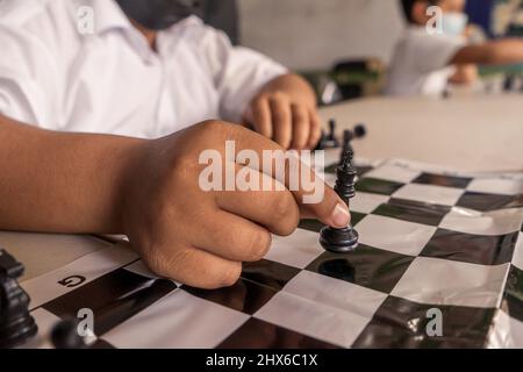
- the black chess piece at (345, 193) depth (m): 0.42
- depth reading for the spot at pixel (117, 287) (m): 0.36
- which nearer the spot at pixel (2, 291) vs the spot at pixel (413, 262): spot at pixel (2, 291)
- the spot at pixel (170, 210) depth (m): 0.34
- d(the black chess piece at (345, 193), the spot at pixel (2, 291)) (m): 0.20
